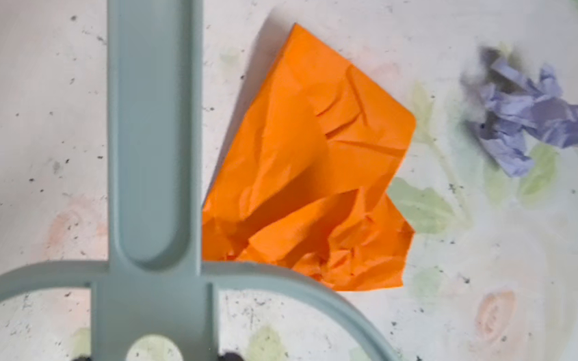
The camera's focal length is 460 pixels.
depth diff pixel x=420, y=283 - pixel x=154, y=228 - 18.6 cm.
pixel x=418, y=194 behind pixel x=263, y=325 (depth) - 4.3 cm.
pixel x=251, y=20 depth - 21.3 cm.
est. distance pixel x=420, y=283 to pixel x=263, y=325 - 9.1 cm.
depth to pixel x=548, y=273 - 32.1 cm.
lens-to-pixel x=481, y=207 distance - 29.3 cm.
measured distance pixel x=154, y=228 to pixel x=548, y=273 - 28.7 cm.
